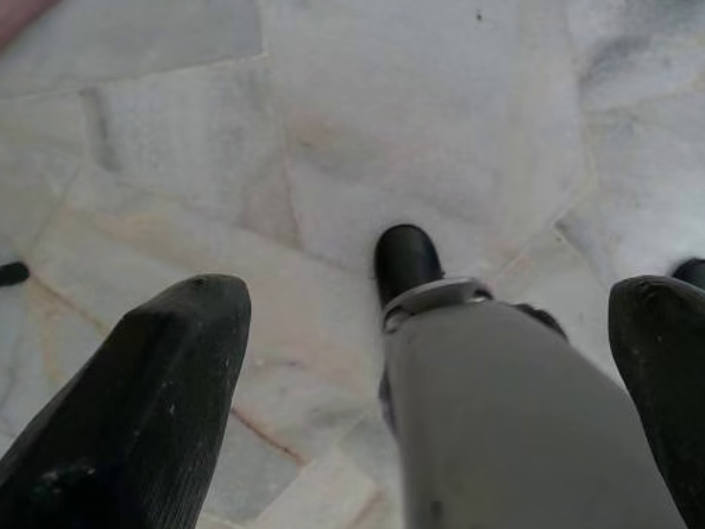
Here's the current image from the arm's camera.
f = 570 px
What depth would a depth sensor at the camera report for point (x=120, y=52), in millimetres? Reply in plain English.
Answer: Along the camera's viewing axis, point (x=120, y=52) is 637 millimetres out.
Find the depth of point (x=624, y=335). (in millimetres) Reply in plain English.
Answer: Point (x=624, y=335) sits 95 millimetres from the camera.
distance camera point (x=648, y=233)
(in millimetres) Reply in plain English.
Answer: Point (x=648, y=233) appears at a camera distance of 605 millimetres.
